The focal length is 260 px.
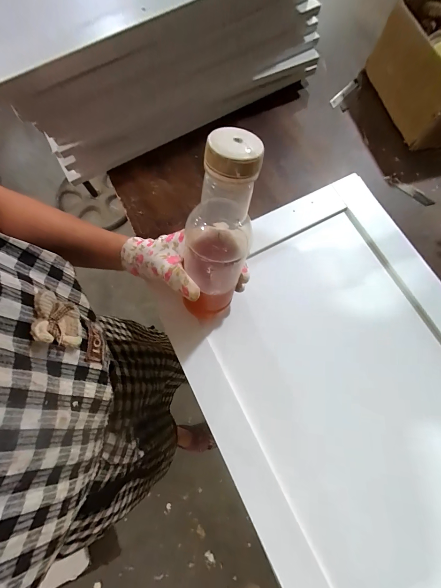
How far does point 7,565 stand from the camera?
16.1 cm

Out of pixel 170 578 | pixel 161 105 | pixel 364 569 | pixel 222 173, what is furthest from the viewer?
pixel 170 578

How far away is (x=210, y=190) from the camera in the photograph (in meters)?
0.20

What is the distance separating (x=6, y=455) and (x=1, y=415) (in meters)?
0.02

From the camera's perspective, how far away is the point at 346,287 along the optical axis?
354 mm

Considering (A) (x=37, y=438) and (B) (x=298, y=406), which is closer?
(A) (x=37, y=438)

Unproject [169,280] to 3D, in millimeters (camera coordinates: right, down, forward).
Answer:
(-54, -14, 273)

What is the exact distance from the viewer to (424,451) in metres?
0.30

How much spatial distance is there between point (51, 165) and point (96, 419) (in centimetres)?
180.4

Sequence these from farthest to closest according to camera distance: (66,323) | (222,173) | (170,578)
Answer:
(170,578) → (66,323) → (222,173)

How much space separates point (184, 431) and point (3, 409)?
106.4cm

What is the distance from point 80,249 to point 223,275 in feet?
0.64

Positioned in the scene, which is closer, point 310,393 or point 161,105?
point 310,393

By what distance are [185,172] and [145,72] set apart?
0.28m

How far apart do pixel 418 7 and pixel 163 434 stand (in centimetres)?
87.7

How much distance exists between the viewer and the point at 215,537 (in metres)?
0.98

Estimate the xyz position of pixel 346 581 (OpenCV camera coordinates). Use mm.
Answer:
(135, 307, 280)

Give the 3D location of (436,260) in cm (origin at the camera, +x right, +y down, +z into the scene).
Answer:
(37.1, -5.8, 45.0)

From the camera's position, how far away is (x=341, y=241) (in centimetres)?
36.8

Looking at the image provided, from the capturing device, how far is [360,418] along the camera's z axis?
332 mm

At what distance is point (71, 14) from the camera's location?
1.881 feet

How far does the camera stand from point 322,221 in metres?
0.38

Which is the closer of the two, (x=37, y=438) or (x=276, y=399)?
(x=37, y=438)
